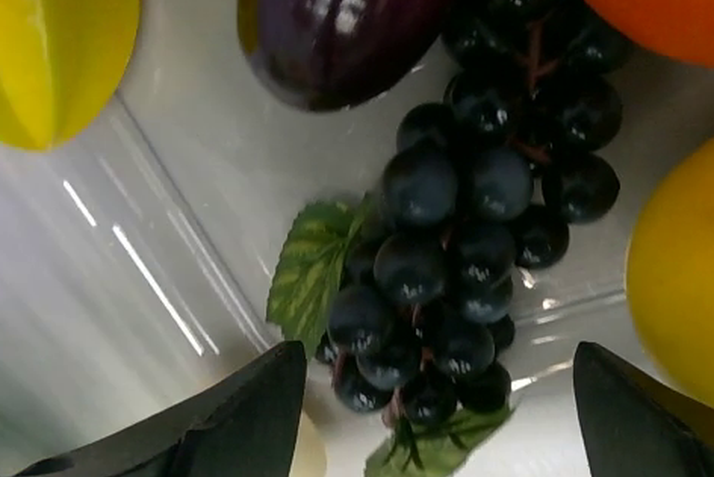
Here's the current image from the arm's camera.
- I need to know whether the green leaf at x=416, y=459 is less than 0.025 m from the hand's fingertips.
[A] No [B] Yes
- [A] No
